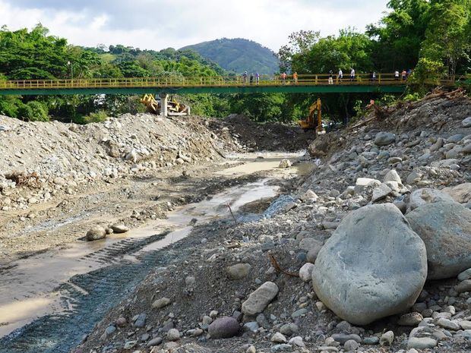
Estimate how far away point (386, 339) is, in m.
4.582
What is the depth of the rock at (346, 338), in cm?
476.2
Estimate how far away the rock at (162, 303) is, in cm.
679.7
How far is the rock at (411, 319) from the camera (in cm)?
490.6
